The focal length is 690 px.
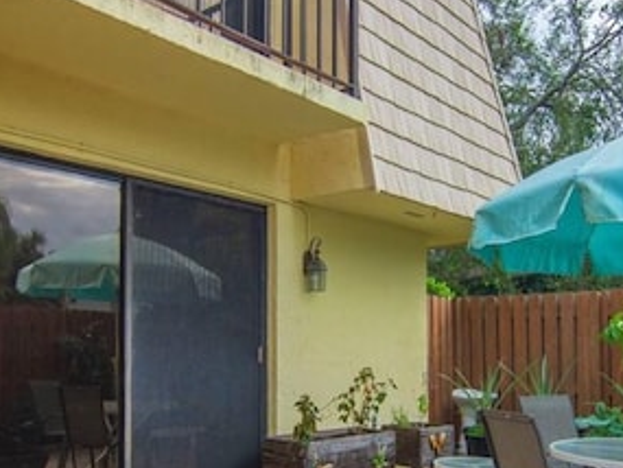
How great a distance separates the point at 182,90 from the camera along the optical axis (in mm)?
4299

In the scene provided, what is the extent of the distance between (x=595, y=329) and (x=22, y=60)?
19.1 feet

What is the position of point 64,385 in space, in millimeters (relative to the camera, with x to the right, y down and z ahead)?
(-1408, 882, 3962)

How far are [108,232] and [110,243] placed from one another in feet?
0.22

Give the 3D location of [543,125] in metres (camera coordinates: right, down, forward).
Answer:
(4.35, -1.96, 13.21)

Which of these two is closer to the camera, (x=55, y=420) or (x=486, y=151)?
(x=55, y=420)

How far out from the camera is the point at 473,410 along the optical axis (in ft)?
22.6

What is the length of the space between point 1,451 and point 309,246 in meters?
2.75

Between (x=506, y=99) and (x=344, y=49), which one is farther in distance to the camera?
(x=506, y=99)

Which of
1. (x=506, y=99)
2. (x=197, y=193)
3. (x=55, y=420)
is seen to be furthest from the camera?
(x=506, y=99)

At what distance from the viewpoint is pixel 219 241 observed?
5.01 metres

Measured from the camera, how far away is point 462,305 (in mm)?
8287

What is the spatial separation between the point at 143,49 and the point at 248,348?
227 cm

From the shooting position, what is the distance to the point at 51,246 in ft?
13.1

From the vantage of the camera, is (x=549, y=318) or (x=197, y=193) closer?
(x=197, y=193)

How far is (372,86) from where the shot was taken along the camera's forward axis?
17.5 ft

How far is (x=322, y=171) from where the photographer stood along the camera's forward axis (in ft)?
17.5

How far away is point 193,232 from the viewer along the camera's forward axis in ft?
15.9

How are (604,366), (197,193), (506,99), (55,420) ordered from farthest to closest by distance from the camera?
(506,99)
(604,366)
(197,193)
(55,420)

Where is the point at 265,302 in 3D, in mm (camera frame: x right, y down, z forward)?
(-342, 541, 5280)

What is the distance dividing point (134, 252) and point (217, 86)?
1.13 m

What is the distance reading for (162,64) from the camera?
154 inches

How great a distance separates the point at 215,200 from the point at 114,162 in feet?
2.75
